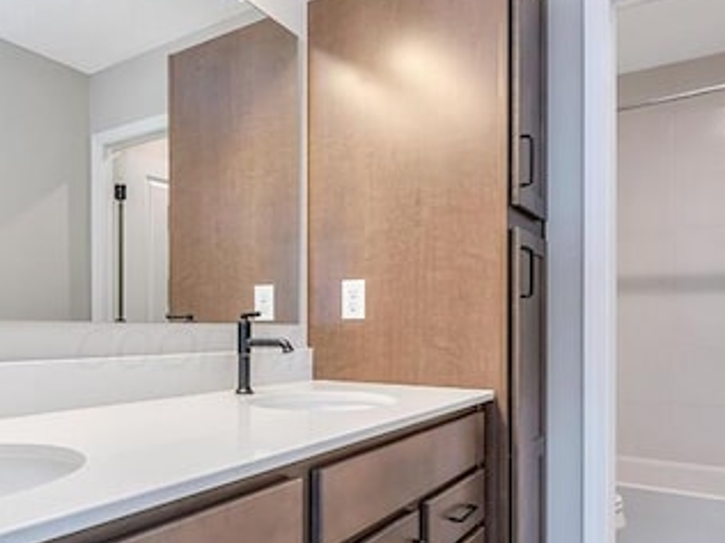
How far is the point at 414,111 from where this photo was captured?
6.16 ft

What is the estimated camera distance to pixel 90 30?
52.2 inches

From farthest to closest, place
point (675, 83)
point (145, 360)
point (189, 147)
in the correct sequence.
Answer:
point (675, 83) > point (189, 147) > point (145, 360)

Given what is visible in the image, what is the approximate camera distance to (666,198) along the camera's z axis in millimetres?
3610

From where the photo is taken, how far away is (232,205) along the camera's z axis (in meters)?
1.81

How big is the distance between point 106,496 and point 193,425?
1.57 ft

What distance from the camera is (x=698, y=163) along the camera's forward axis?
3.56m

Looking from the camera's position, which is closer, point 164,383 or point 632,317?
point 164,383

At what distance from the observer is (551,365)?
203cm

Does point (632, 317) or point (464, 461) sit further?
point (632, 317)

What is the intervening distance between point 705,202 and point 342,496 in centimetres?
307

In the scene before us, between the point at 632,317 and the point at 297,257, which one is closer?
the point at 297,257

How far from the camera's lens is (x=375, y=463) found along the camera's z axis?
1.08 m

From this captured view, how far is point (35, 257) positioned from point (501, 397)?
117 cm

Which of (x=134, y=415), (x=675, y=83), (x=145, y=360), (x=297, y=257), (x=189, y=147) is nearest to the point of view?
(x=134, y=415)

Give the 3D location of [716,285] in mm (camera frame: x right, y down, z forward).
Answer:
(1592, 99, 3461)

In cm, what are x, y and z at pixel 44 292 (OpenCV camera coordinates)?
(-63, 4, 116)

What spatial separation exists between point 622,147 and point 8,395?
336cm

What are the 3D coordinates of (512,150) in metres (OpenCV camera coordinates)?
(0.35, -0.29, 1.77)

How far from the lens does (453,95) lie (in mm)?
1830

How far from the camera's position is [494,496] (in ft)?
5.42

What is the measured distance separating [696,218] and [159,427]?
10.4 ft

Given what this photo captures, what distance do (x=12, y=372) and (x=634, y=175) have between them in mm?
3326
